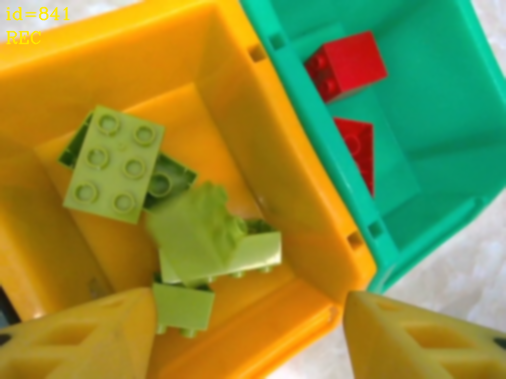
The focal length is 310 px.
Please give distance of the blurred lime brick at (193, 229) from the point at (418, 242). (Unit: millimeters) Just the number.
131
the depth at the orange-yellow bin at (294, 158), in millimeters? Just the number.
129
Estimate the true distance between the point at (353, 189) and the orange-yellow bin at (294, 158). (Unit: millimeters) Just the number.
28
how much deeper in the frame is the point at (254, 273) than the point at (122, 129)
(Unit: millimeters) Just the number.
58
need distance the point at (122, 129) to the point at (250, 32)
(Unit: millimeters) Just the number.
70
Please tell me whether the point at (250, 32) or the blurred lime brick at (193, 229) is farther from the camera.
blurred lime brick at (193, 229)
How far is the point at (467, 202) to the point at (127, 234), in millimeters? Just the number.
212
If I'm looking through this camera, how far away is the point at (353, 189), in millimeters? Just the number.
131
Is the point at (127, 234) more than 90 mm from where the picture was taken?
Yes
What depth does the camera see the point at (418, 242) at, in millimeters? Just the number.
183
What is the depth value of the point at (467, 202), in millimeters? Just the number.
197
